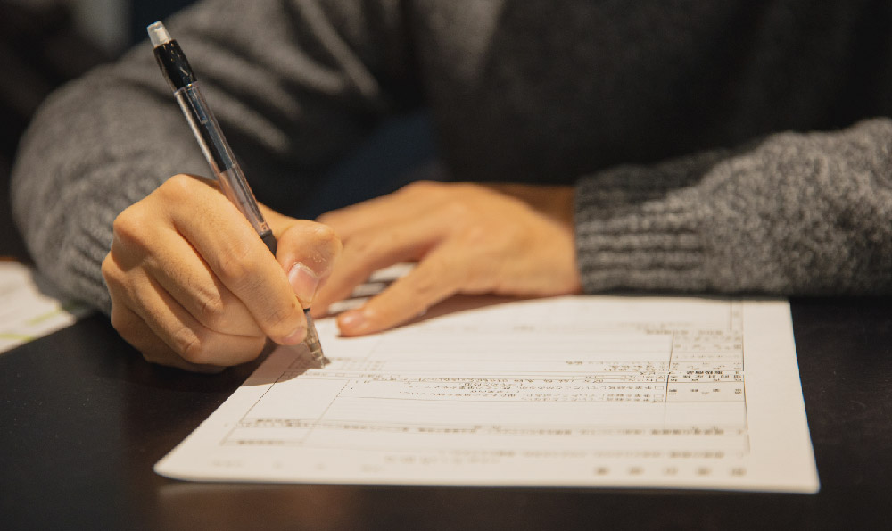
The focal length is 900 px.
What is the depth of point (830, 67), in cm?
47.2
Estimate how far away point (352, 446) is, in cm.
28.3
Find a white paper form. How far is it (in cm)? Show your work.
Position in the image: (525, 403)
Edge pixels: (160, 461), (797, 385)
Apparent size = √((797 - 160)² + (461 - 385)²) = 642 px
True size ≈ 21.6 cm
Depth = focal length × true size / apparent size = 900 × 21.6 / 642 = 30.3 cm
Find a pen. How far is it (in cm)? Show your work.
Position in the image: (216, 147)
Edge pixels: (152, 24), (323, 356)
Apparent size = √((323 - 152)² + (356 - 24)²) = 373 px
True size ≈ 13.4 cm
Depth = focal length × true size / apparent size = 900 × 13.4 / 373 = 32.3 cm
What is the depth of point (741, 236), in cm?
37.8
